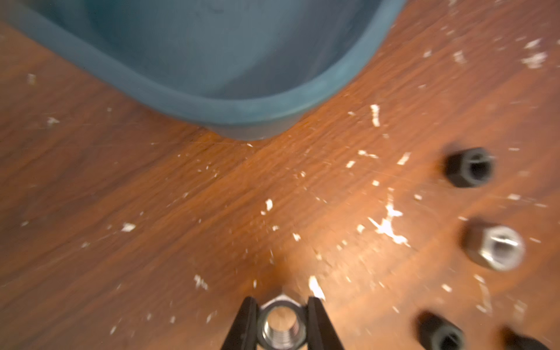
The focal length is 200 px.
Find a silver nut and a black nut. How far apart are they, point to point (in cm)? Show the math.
Silver nut: at (494, 246), depth ~ 12.3 cm
Black nut: at (469, 165), depth ~ 12.2 cm
Difference across the image ~ 5.0 cm
Depth difference = 12.3 - 12.2 = 0.1 cm
Distance = sqrt(difference across the image**2 + depth difference**2) = sqrt(5.0**2 + 0.1**2) = 5.0 cm
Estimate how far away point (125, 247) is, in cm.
11.1
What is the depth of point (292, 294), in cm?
11.9
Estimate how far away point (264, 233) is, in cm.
11.8
